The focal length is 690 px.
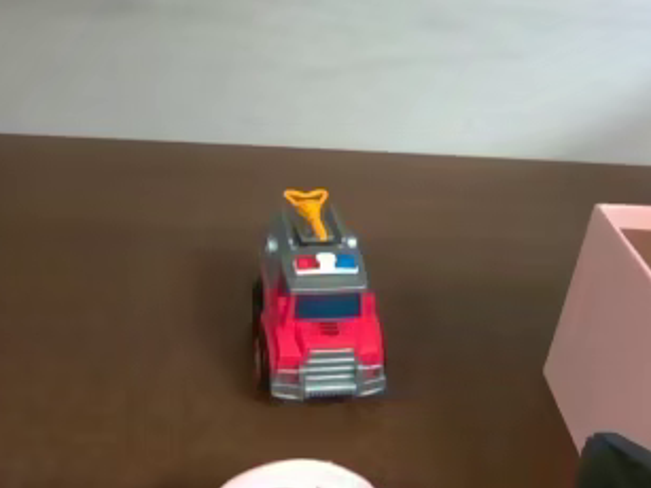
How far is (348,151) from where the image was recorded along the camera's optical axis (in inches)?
24.68

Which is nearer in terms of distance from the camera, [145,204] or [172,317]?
[172,317]

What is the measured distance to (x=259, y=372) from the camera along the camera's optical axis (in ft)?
1.18

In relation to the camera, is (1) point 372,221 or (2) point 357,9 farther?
(2) point 357,9

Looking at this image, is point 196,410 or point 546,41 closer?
point 196,410

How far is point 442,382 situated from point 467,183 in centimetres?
25.2

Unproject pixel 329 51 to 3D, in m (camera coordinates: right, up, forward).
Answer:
(0.002, 0.163, 0.584)

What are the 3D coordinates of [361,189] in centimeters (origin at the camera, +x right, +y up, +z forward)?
(2.7, 4.3, 55.9)

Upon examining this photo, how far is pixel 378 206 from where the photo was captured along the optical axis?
0.54 m

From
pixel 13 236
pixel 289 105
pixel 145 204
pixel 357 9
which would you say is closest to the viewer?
pixel 13 236

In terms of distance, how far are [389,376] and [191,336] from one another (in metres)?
0.11

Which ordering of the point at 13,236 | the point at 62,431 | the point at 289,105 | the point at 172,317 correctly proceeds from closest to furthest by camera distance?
the point at 62,431 < the point at 172,317 < the point at 13,236 < the point at 289,105

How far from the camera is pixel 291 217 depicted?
372 millimetres

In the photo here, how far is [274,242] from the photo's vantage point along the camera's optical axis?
0.37 metres

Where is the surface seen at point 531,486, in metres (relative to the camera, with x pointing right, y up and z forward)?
(0.090, -0.107, 0.316)

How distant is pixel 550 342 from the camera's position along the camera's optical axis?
407 mm

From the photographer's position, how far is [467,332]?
40.8 centimetres

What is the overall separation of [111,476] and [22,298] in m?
0.15

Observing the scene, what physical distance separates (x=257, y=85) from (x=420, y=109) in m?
0.14

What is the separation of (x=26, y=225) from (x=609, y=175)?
0.48 meters

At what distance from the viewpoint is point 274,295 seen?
1.138 ft

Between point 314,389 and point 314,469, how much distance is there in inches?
3.13

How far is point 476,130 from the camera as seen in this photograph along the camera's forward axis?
622 millimetres
